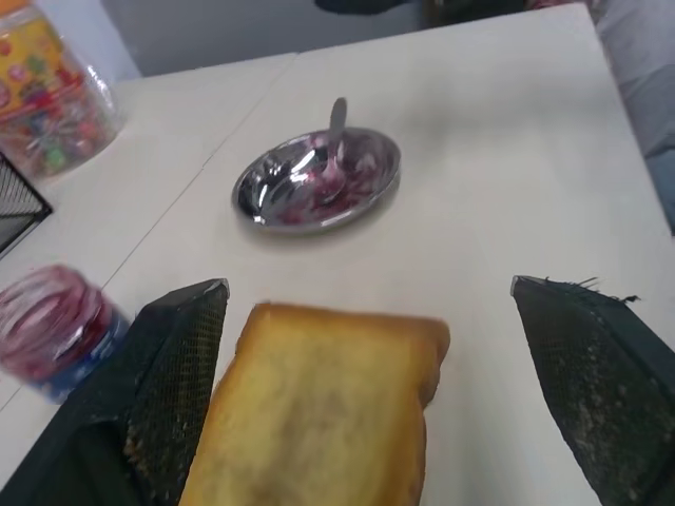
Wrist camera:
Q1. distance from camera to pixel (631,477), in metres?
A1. Approximately 0.063 m.

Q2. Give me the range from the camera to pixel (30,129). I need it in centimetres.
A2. Approximately 50.7 cm.

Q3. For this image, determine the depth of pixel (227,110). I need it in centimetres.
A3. Approximately 56.4 cm.

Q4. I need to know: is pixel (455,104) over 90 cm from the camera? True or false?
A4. False.

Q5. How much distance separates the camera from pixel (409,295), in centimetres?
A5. Approximately 25.7 cm.

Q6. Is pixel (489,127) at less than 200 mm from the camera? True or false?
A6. False.

